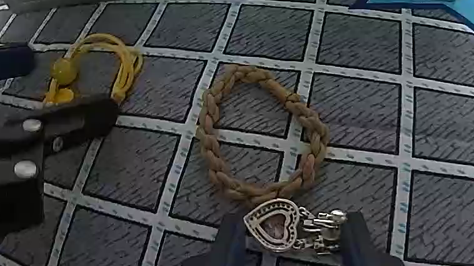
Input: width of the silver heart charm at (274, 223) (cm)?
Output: 1.8 centimetres.
